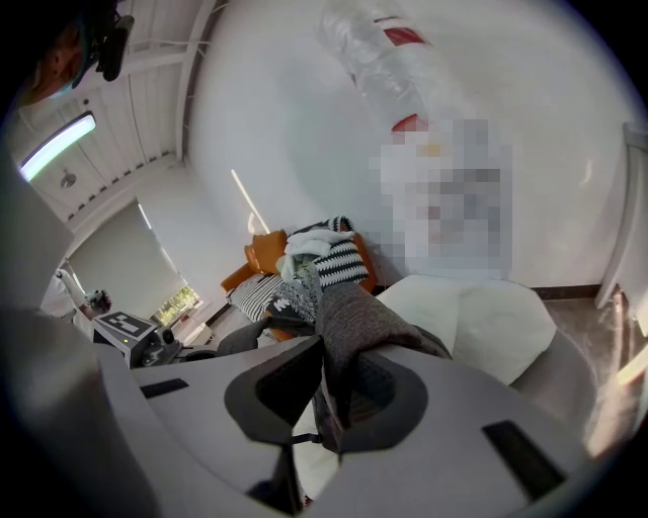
Query: Camera-to-pixel x=237, y=175 range?
[1] 187 centimeters
[2] 293 centimeters
[3] 458 centimeters
[4] 119 centimeters
Result: 4
Query: checking depth order, pixel x=373, y=144 or pixel x=275, y=270 nearer the camera?
[1] pixel x=373, y=144
[2] pixel x=275, y=270
Result: 1
Query: How far does the camera sit from pixel x=423, y=228?
[1] 20 centimeters
[2] 7 centimeters
[3] 35 centimeters
[4] 12 centimeters
Result: 3
Query: Where along the depth axis is pixel x=439, y=156, counting from the camera?
[1] 7 centimeters
[2] 22 centimeters
[3] 13 centimeters
Result: 2
Query: depth of pixel x=266, y=202
[1] 62 centimeters
[2] 118 centimeters
Result: 2
Query: Pixel x=313, y=285 is how far from the camera?
[1] 35 centimeters
[2] 58 centimeters
Result: 2
Query: Pixel x=439, y=156 to pixel x=237, y=175, how far?
[1] 71 centimeters
[2] 738 centimeters
[3] 338 centimeters
[4] 155 centimeters
Result: 4
Query: How far is pixel x=266, y=202 located from pixel x=423, y=228?
[1] 118 centimeters
[2] 217 centimeters
Result: 1
